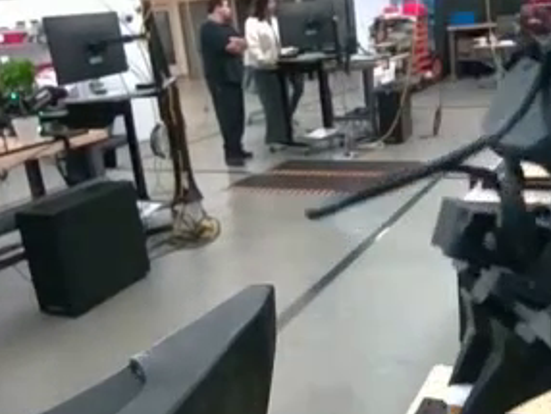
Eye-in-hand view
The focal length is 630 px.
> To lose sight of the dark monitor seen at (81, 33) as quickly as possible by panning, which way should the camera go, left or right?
right
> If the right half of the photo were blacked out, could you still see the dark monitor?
yes
